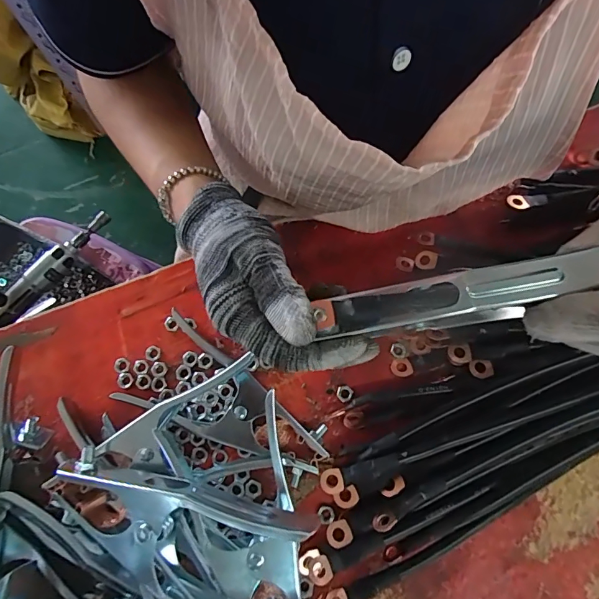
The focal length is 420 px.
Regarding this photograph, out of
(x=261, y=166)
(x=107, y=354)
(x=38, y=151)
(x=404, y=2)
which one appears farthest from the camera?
(x=38, y=151)

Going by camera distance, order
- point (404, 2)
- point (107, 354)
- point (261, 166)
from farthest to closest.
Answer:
point (107, 354) > point (261, 166) > point (404, 2)

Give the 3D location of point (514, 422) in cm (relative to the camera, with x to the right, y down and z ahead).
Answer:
(14.7, 8.4, 30.0)

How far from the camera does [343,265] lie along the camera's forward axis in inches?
14.78

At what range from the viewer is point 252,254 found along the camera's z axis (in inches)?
8.80

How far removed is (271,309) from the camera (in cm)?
21.3

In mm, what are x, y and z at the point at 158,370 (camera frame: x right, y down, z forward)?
(-116, 57, 343)

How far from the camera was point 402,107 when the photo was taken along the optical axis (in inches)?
8.94

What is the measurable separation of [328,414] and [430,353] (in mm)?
94

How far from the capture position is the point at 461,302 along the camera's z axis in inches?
8.69

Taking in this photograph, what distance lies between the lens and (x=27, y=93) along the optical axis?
45.62 inches

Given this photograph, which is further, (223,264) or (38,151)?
(38,151)

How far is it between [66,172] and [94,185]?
0.100 m

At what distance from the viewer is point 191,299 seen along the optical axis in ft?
1.177

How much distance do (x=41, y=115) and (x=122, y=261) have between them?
0.809 m

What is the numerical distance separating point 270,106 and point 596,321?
7.34 inches

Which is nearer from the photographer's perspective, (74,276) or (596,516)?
(596,516)

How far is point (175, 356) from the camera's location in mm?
347

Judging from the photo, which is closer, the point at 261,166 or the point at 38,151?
the point at 261,166

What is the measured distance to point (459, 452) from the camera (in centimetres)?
30.0

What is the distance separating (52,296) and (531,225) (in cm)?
63.7

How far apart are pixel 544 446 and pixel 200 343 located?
0.260m

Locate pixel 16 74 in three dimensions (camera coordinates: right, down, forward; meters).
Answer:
(-0.778, -0.617, 1.104)
